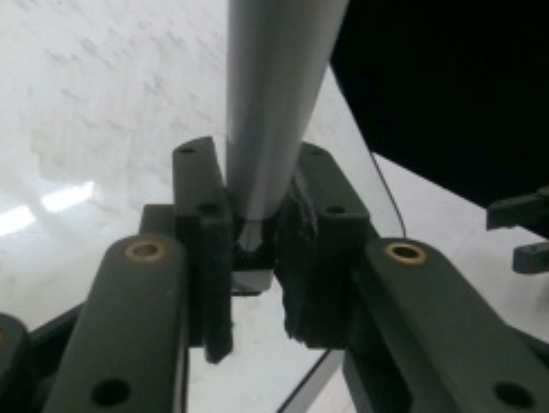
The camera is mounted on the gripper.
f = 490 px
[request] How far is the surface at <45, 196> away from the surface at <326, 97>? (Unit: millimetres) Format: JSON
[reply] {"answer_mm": 242}
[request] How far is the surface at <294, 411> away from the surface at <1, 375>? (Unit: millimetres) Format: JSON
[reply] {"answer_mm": 260}
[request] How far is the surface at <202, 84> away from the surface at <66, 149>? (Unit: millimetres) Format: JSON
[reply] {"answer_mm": 101}
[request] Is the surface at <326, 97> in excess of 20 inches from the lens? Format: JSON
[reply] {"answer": false}
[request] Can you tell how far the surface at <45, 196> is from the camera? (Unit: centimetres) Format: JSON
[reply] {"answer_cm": 18.8}
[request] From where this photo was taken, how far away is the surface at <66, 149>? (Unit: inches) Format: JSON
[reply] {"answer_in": 7.9}
